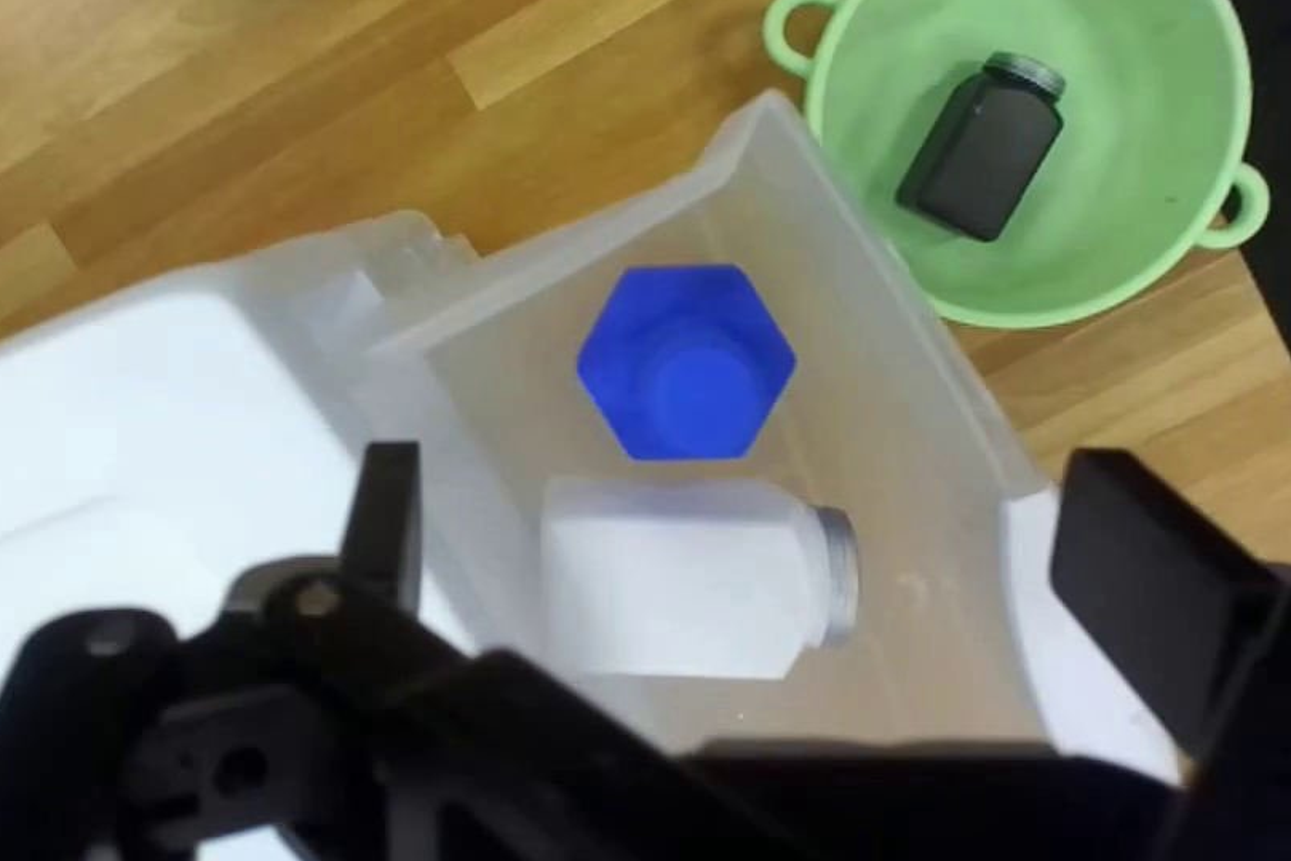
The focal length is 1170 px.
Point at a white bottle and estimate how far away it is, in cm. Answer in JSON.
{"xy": [678, 580], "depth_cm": 24.4}
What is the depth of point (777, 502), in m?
0.255
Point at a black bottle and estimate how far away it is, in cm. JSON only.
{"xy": [981, 154], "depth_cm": 44.7}
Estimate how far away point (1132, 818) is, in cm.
8.9
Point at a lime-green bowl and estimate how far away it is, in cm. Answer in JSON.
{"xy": [1171, 83], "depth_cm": 45.4}
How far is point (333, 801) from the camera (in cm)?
11.7
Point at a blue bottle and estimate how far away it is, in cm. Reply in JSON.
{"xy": [686, 365], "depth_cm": 21.6}
